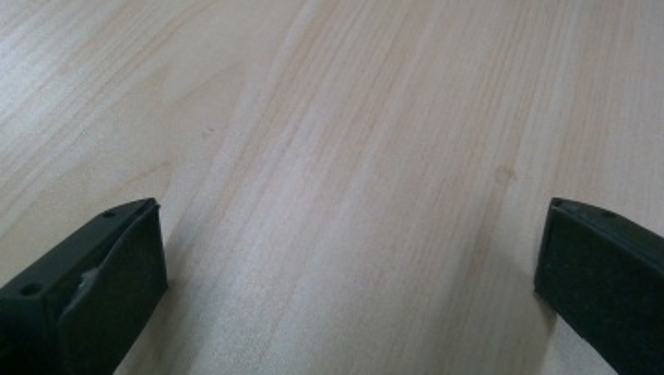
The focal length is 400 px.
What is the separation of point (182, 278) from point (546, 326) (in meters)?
0.088

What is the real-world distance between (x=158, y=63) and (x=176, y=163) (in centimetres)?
4.0

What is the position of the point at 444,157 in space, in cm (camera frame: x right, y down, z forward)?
(3.2, -0.9, 11.7)

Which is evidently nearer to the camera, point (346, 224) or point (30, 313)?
point (30, 313)

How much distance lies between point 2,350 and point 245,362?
50 millimetres

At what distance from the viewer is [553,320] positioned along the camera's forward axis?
98 millimetres

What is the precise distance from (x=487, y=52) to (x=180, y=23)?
0.348ft

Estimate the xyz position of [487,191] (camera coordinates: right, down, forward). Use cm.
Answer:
(4.3, 0.1, 11.3)

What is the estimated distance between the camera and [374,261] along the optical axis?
0.102 meters

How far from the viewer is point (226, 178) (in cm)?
11.1

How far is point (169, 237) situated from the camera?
0.336 ft

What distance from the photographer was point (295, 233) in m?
0.105

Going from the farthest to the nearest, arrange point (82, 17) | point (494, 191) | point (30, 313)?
point (82, 17) > point (494, 191) > point (30, 313)

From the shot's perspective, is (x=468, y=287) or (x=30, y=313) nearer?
(x=30, y=313)

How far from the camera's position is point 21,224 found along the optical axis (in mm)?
102

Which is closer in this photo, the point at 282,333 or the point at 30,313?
the point at 30,313

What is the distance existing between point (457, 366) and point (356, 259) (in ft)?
0.109

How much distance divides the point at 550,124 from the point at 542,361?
0.069m

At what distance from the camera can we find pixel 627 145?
4.80 inches

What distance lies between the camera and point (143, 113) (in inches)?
4.72

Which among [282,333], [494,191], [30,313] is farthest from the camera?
[494,191]

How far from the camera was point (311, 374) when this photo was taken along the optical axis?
9.0 centimetres

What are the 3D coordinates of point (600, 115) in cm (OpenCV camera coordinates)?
(8.2, -2.2, 12.7)
